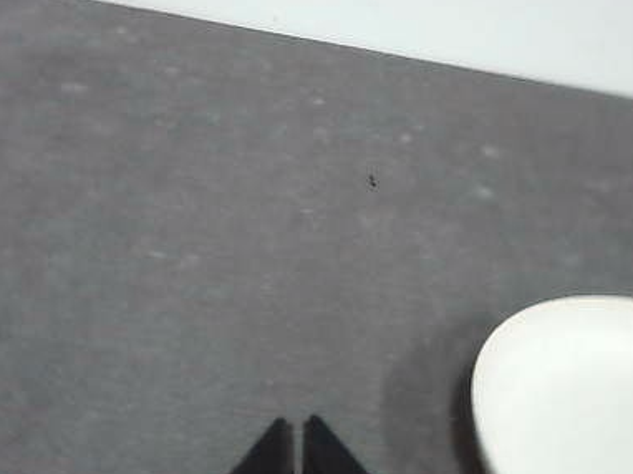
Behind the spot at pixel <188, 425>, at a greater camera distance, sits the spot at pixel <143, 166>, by 16.4 cm.
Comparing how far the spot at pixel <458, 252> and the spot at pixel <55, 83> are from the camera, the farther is the spot at pixel <55, 83>.
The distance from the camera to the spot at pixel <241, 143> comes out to 49.2 cm.
